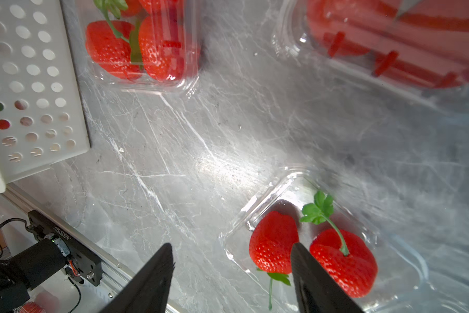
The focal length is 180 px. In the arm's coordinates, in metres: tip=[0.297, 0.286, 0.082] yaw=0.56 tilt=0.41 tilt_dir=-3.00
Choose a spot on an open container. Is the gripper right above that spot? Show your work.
Open container: pixel (312, 244)
Where the gripper would land: (262, 191)
Error right in the image: about 0.043 m
Error up in the image: about -0.021 m
Image right, in the arm's axes = (cos(yaw), sin(yaw)) = (cos(0.56), sin(0.56)) = (0.847, 0.531)
Image up, in the arm's axes = (-sin(yaw), cos(yaw)) = (-0.531, 0.847)
Move = error right * image right + error up * image up = 0.043 * (0.847, 0.531) + (-0.021) * (-0.531, 0.847) = (0.048, 0.005) m
Target = tip + move = (0.297, 0.286) + (0.048, 0.005) = (0.345, 0.291) m
Length of the move = sqrt(0.048^2 + 0.005^2) = 0.048 m
Lined up (within 0.02 m)? 0.048 >= 0.02, so no
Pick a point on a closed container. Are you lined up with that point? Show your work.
Closed container: pixel (141, 46)
Where the gripper would land: (262, 191)
Error right in the image: about -0.077 m
Error up in the image: about 0.105 m
Image right, in the arm's axes = (cos(yaw), sin(yaw)) = (cos(0.56), sin(0.56)) = (0.847, 0.531)
Image up, in the arm's axes = (-sin(yaw), cos(yaw)) = (-0.531, 0.847)
Move = error right * image right + error up * image up = -0.077 * (0.847, 0.531) + 0.105 * (-0.531, 0.847) = (-0.121, 0.048) m
Target = tip + move = (0.297, 0.286) + (-0.121, 0.048) = (0.176, 0.334) m
Length of the move = sqrt((-0.121)^2 + 0.048^2) = 0.130 m
Lined up (within 0.02 m)? 0.130 >= 0.02, so no
